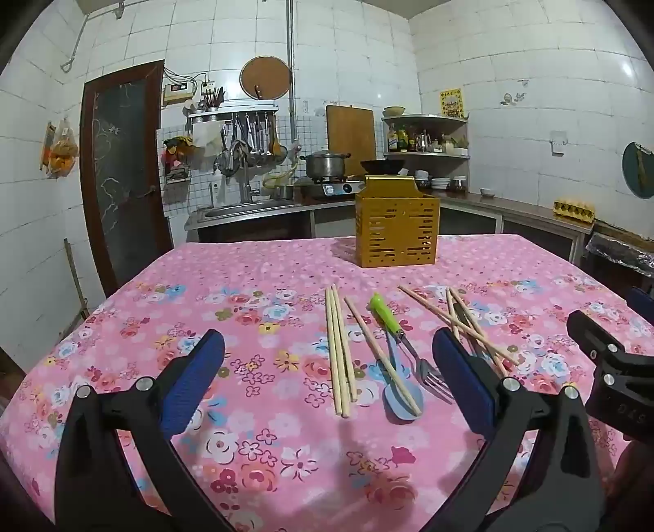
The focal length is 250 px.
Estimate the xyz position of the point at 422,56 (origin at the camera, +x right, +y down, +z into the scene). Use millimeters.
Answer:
(961, -2049, 1771)

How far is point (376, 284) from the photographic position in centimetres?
39.7

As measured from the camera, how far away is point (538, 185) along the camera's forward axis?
50.38 inches

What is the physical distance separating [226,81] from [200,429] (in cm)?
185.6

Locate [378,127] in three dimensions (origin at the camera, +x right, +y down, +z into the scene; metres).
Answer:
(0.436, -1.136, 1.904)

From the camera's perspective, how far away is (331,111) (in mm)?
1673

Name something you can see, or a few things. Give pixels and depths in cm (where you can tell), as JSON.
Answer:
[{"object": "pink floral tablecloth", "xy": [254, 450], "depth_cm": 14.4}, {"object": "green-handled fork", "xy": [399, 336], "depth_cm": 26.3}, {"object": "pale blue spoon", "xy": [399, 401], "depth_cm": 18.4}, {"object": "single chopstick", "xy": [381, 353], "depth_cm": 24.0}, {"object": "yellow slotted utensil holder", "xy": [395, 231], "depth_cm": 44.9}, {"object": "kitchen counter", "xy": [511, 205]}]

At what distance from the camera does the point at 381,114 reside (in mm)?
1888

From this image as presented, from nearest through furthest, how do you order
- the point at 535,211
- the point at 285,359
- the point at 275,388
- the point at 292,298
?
the point at 275,388 → the point at 285,359 → the point at 292,298 → the point at 535,211

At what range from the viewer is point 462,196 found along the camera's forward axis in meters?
1.54

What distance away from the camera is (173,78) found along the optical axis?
110.4 cm

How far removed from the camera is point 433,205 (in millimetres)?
433

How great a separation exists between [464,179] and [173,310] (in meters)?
2.17

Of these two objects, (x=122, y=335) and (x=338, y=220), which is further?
(x=338, y=220)

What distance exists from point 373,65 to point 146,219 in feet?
7.22

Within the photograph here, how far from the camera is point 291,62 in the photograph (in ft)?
4.66

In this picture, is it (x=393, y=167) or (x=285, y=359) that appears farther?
(x=393, y=167)

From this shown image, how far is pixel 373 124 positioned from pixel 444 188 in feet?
2.69
